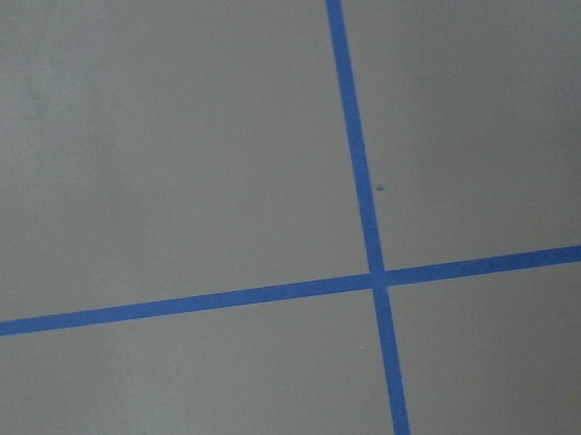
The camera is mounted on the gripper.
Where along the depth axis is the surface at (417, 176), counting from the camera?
I'd estimate 31.9 centimeters.
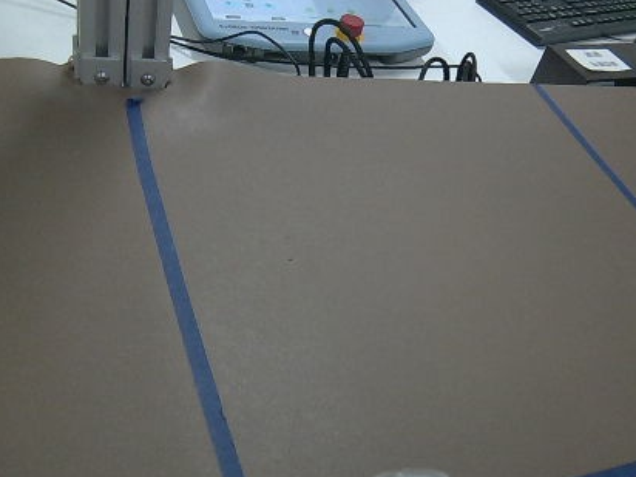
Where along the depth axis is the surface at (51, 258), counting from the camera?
I'd estimate 41.9 centimeters.
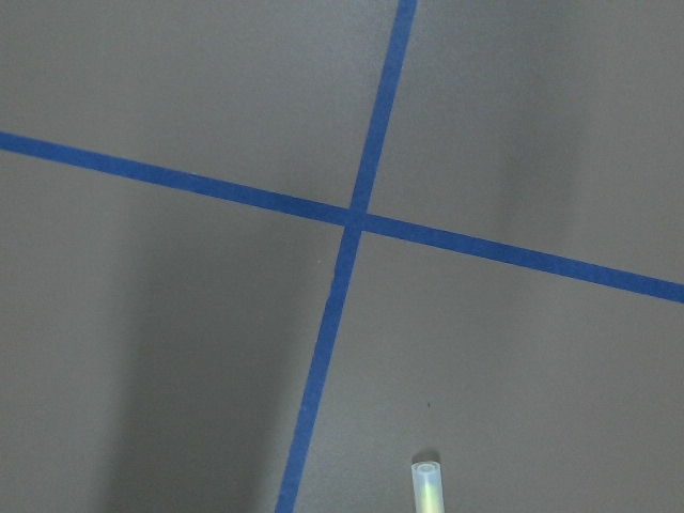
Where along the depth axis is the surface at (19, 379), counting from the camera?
I'd estimate 28.1 centimeters.
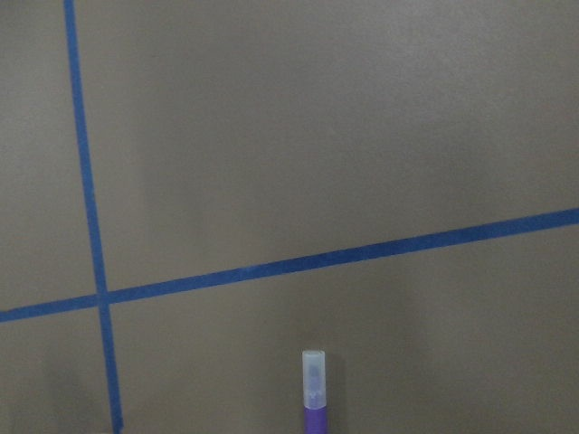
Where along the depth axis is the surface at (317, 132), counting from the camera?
I'd estimate 31.4 centimeters.
